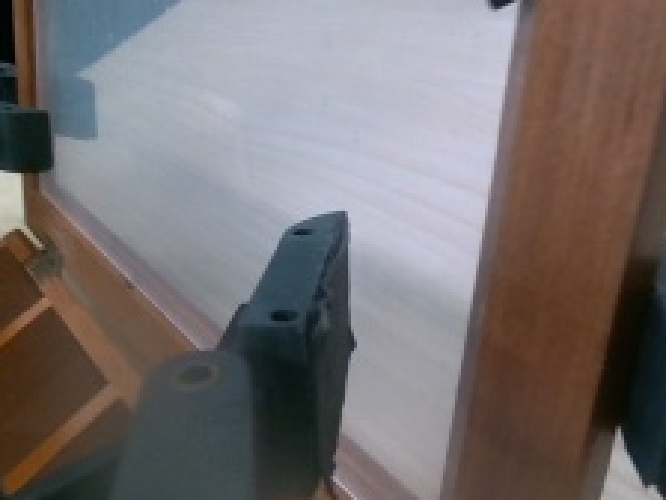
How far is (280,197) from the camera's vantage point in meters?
0.142

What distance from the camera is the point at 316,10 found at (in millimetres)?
117

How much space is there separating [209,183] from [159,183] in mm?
29

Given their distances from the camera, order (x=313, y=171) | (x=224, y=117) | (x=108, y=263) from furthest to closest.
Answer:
(x=108, y=263) > (x=224, y=117) > (x=313, y=171)

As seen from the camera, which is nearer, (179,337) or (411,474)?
(411,474)

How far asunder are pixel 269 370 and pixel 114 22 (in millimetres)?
170

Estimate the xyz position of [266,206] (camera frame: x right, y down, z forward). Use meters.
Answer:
(-0.015, -0.010, 0.150)

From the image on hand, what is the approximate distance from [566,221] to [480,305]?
0.059 ft

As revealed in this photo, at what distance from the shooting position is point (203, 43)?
17.1 cm

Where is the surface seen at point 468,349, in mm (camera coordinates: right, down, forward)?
(19, 14, 87)

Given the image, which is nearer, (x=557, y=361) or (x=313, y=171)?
(x=557, y=361)

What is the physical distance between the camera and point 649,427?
0.073 m

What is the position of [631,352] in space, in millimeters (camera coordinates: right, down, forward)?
(35, 12, 73)

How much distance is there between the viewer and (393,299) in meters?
0.101

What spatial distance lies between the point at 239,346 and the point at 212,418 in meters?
0.014

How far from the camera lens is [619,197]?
0.065m

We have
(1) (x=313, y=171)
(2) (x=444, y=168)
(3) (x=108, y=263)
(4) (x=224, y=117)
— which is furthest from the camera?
(3) (x=108, y=263)

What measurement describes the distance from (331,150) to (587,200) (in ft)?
0.192

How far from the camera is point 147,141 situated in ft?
0.660

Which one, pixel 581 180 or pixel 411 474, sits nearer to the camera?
pixel 581 180

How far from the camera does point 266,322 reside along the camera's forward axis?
0.245 ft

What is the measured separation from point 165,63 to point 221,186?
45 millimetres

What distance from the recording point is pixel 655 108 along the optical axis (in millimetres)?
61
